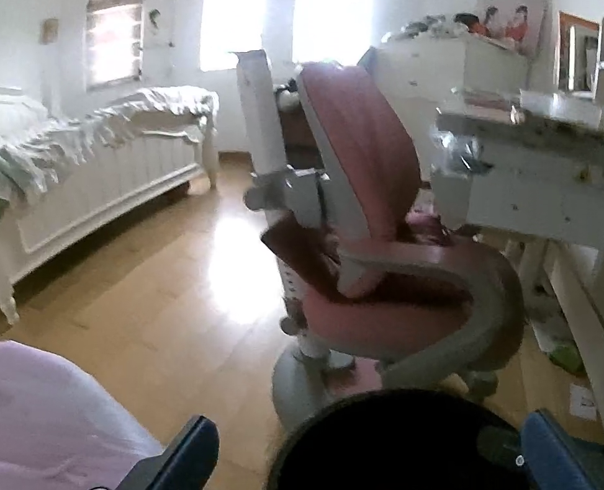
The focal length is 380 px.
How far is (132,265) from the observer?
1727 millimetres

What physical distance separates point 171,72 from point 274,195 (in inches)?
148.00

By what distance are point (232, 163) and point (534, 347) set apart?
10.002 ft

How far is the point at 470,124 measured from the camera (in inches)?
10.69

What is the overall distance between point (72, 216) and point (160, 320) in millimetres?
815

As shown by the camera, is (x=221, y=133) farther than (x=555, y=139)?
Yes

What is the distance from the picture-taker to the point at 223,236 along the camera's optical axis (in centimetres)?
201.2

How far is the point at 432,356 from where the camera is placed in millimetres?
509

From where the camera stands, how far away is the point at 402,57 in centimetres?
221.2

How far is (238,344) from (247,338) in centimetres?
4.1

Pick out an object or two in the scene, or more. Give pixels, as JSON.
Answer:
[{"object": "lilac cloth-covered worktop", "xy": [38, 455]}]

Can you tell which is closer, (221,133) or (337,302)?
(337,302)

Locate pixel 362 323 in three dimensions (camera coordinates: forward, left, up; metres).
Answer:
(0.609, -0.098, -0.128)

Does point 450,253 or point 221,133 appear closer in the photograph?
point 450,253

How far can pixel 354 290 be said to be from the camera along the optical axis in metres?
0.623

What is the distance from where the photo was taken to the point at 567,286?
0.984 m

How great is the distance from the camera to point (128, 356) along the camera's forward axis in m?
1.144

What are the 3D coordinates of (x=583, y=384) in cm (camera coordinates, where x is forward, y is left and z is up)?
(91.5, -89.3, -42.0)
